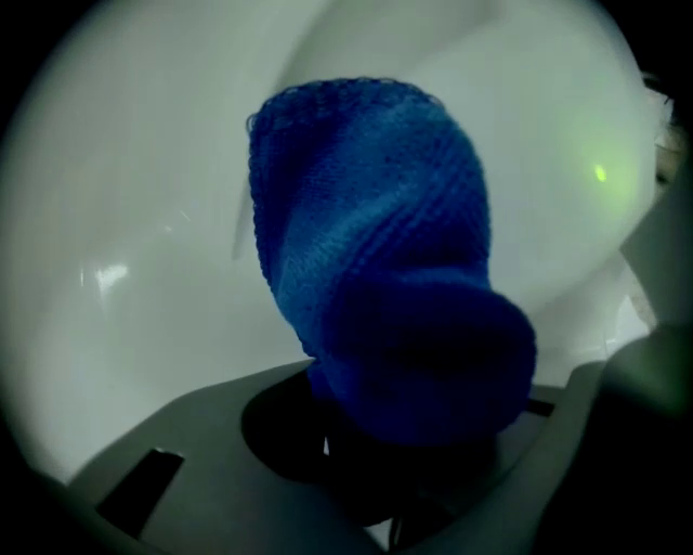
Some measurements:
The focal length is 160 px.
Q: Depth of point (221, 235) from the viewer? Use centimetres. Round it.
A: approx. 21 cm
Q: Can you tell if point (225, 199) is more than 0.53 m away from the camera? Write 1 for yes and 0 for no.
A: 0
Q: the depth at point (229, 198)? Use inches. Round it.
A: approx. 9 in
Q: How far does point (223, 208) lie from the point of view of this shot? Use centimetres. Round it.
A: approx. 22 cm
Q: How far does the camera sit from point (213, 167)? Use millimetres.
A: approx. 209 mm
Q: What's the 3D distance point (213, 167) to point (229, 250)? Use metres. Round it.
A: approx. 0.16 m
